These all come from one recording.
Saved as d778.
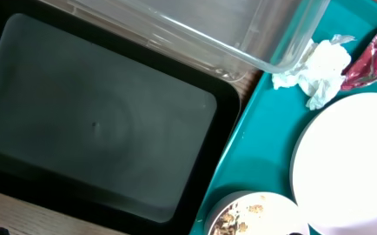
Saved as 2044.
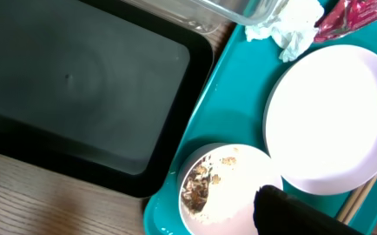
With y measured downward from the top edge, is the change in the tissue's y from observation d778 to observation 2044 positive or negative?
Negative.
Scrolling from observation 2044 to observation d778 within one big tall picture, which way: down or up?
Up.
